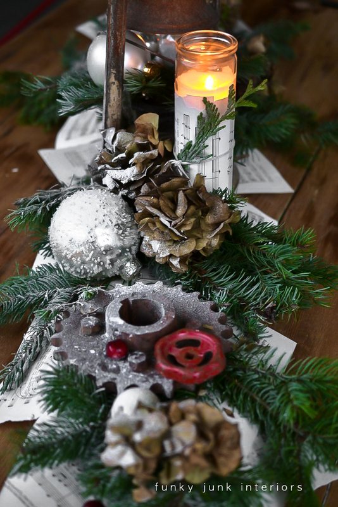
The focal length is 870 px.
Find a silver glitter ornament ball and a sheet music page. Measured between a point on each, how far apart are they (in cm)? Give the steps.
Silver glitter ornament ball: at (95, 235), depth ≈ 82.5 cm
Sheet music page: at (69, 160), depth ≈ 110.5 cm
Offset in the image plane ≈ 11.6 cm
Depth offset = 110.5 - 82.5 = 28.0 cm
Distance = √(offset in the image plane² + depth offset²) = √(11.6² + 28.0²) = 30.3 cm
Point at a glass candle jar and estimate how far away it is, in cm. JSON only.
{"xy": [210, 83], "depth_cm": 82.6}
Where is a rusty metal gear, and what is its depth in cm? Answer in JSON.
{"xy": [135, 329], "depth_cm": 72.9}
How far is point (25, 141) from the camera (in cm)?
115.9
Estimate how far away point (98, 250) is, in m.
0.827
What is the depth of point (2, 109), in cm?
123.4
